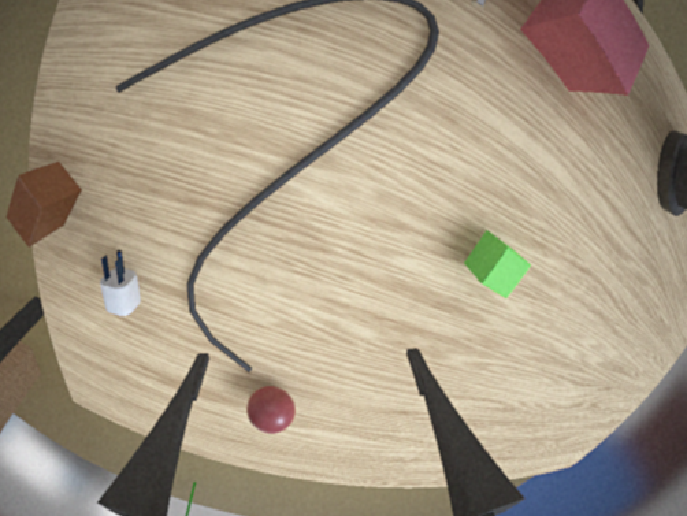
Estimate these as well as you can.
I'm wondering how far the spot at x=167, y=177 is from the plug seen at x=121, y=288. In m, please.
0.082 m
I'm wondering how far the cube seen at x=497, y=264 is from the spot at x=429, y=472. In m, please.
0.384 m
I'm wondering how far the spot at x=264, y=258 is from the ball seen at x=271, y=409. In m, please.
0.122 m
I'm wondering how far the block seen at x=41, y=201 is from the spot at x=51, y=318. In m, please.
0.175 m
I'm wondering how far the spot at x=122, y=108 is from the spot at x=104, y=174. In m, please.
0.047 m
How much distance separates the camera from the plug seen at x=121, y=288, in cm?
It's 16.0 cm away.
